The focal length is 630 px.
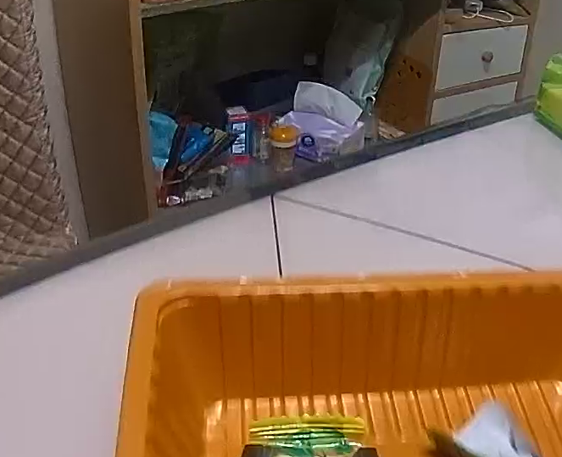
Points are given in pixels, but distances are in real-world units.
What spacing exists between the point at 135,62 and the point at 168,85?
0.41 m

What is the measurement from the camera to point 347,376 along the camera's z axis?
0.34 metres

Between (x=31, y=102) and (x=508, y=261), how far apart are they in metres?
0.76

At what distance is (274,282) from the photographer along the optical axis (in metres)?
0.32

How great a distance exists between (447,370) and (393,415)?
0.130 ft

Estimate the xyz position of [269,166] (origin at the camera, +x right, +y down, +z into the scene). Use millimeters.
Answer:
(-20, -110, 1122)

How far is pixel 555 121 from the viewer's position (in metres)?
0.63

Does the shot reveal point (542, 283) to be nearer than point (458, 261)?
Yes

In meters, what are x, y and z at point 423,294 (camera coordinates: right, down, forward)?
(0.073, 0.033, 0.320)

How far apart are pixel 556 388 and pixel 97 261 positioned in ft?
1.05

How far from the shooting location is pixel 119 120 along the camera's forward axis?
0.96m

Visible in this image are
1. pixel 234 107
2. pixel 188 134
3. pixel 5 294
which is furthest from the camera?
pixel 234 107

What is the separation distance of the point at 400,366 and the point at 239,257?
0.16m

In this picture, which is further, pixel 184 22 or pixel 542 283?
pixel 184 22

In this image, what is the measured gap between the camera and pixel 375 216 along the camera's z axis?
49.2 centimetres

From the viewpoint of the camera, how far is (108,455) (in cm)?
30.8

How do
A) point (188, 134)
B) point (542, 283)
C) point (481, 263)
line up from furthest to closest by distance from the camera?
point (188, 134)
point (481, 263)
point (542, 283)

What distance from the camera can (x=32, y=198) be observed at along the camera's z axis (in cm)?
99.0

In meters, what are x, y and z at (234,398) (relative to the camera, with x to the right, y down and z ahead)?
(-0.026, 0.092, 0.336)

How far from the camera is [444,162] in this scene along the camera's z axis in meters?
0.57

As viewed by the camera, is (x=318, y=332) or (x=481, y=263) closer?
(x=318, y=332)

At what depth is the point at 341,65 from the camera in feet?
4.20

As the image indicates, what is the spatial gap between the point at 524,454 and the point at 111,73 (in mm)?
827
